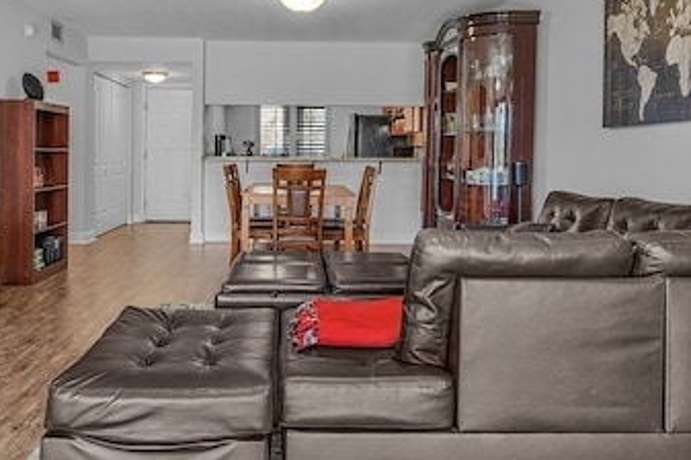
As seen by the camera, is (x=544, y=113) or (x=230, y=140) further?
(x=230, y=140)

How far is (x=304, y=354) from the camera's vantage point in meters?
2.19

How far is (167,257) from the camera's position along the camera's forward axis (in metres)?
6.80

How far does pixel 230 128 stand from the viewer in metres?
8.55

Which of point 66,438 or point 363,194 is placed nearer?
point 66,438

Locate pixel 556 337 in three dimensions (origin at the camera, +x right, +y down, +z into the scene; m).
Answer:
(0.58, 0.29, 2.00)

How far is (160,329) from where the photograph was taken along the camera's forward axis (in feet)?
8.18

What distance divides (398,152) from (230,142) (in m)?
2.12

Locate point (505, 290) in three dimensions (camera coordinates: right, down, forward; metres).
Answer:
(0.44, 0.16, 1.97)

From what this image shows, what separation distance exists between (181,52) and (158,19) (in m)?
1.04

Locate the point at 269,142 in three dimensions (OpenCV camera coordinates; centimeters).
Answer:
(-99, -113, 862)

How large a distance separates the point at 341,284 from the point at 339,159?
4.45 metres

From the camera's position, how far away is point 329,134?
27.8 ft

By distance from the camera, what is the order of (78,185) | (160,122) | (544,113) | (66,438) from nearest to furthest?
(66,438) < (544,113) < (78,185) < (160,122)

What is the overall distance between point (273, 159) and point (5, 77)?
323 centimetres

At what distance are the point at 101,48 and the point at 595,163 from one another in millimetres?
5597

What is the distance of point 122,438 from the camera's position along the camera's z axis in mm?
1848

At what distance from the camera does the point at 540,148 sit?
5.27 meters

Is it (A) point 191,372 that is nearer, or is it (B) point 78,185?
(A) point 191,372

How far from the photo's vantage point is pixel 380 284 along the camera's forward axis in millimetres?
3466

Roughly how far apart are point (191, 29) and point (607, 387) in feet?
20.2

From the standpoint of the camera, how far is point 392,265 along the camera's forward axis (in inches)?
151

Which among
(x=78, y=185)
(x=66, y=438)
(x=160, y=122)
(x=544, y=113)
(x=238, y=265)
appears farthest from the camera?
(x=160, y=122)
